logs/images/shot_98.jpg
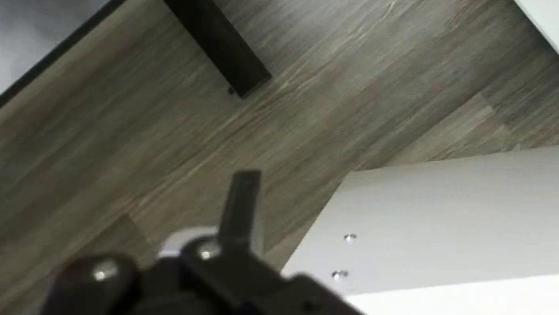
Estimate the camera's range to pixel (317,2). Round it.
1.2 metres

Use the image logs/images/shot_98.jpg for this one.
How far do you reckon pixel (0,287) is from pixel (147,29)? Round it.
0.6 metres

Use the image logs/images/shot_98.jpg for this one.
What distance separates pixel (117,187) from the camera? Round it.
1.3 metres

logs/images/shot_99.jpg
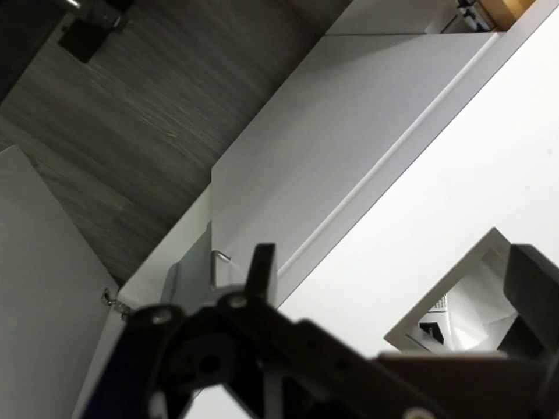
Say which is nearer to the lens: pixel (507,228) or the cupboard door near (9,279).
pixel (507,228)

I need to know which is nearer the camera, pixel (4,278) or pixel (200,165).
pixel (4,278)

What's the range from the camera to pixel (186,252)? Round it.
1.3 metres

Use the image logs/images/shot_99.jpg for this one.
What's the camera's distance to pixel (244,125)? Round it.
1.3 metres

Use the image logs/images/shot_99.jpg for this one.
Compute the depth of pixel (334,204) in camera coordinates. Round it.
0.5 metres

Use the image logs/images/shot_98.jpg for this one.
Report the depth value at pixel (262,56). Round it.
1.2 metres

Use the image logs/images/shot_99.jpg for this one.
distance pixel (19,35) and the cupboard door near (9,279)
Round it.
0.6 metres

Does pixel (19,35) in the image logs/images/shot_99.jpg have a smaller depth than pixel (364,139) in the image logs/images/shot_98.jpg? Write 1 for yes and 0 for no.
1

